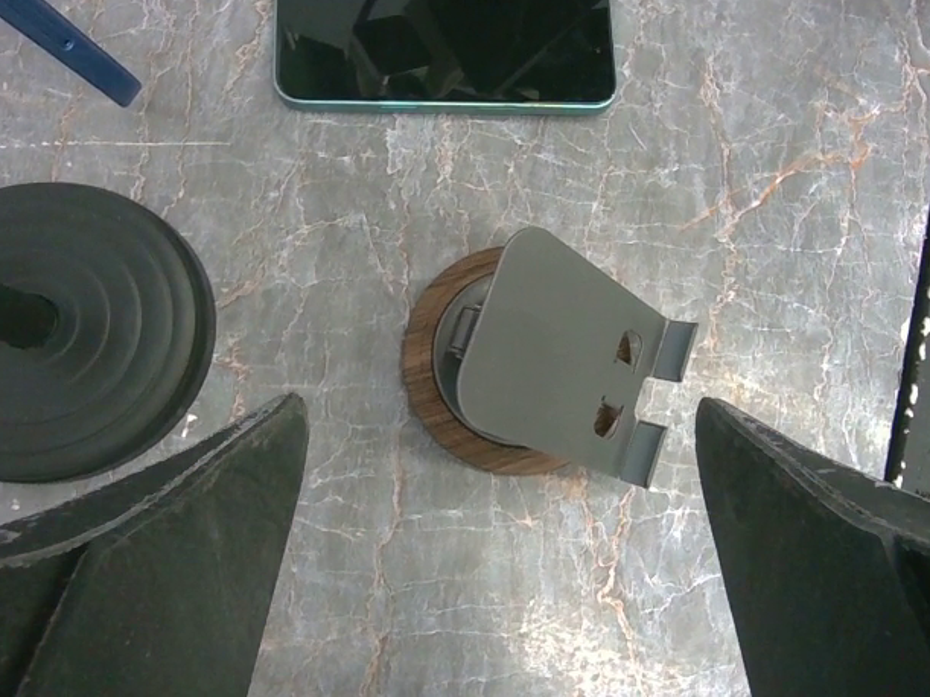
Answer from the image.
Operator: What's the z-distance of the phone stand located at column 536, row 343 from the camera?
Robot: About 0.218 meters from the camera.
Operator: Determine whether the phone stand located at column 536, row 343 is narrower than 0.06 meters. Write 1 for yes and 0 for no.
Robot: 0
